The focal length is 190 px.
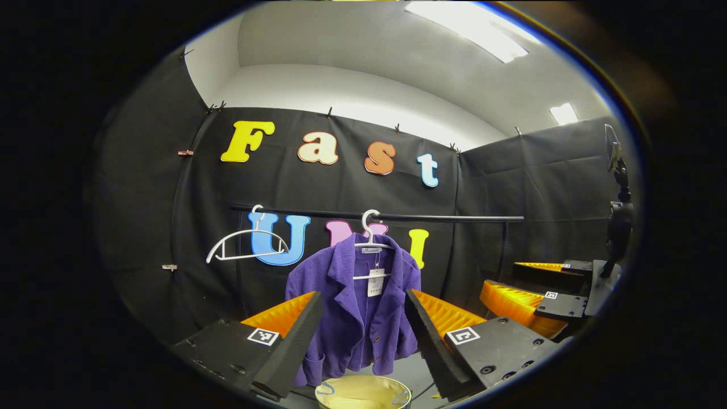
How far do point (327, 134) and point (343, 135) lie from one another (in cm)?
10.5

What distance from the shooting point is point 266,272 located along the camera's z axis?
78.2cm

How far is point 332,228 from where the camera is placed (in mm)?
924

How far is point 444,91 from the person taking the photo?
1.720 metres

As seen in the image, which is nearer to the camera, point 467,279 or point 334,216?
point 334,216

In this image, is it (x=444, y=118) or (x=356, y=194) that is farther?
(x=444, y=118)

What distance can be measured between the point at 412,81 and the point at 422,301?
2553 mm

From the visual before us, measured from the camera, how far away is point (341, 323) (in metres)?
0.356

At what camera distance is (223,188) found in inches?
30.54

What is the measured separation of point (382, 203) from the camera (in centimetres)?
105.9

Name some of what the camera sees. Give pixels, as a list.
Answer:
- round yellow laundry hamper (363,393)
- white plastic hanger (371,242)

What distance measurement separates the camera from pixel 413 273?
489 mm

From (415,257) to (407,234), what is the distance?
0.588ft

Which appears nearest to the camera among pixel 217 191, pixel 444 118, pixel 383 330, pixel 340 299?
pixel 340 299

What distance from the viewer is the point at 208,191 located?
741 mm

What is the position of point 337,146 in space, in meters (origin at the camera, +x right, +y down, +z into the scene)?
(-0.157, -0.414, 1.028)

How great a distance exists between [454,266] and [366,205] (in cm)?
80.6

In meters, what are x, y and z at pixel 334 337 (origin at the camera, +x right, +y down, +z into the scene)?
(-0.075, 0.380, 0.351)
